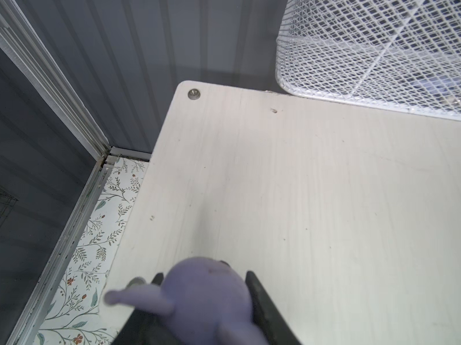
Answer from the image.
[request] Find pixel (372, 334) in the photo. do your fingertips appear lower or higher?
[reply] higher
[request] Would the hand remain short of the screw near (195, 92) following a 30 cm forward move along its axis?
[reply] no
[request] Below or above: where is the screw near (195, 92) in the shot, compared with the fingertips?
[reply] above
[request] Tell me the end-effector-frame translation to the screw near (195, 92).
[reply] left: 0.6 cm / up: 6.8 cm / forward: 14.5 cm
